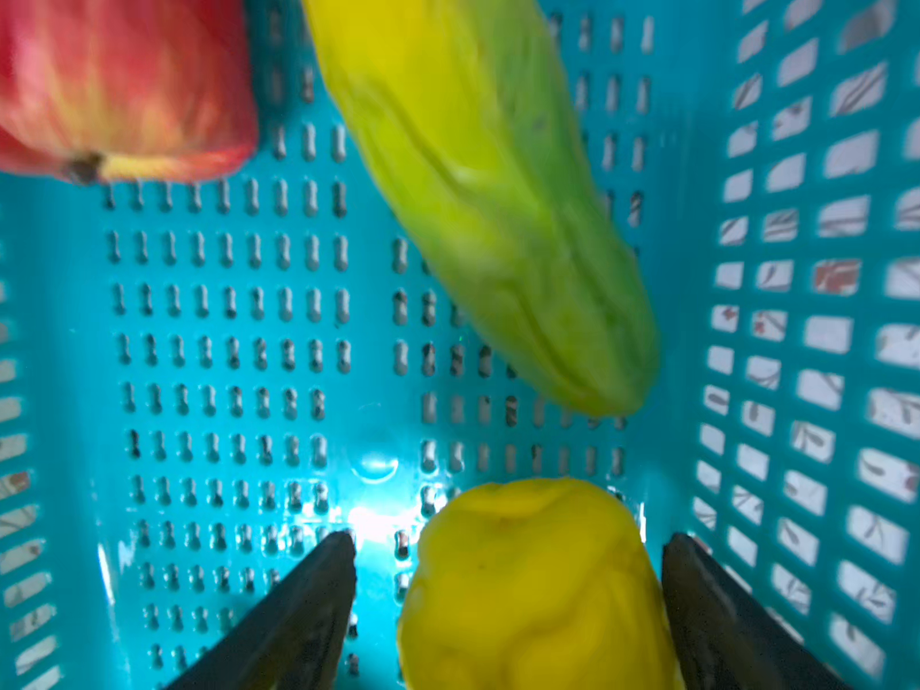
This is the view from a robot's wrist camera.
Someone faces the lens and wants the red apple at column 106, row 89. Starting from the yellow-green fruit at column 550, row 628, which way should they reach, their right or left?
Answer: Right
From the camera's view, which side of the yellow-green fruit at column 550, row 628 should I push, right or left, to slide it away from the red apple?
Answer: Left
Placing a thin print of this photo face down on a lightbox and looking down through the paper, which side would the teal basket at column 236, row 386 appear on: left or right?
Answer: Right
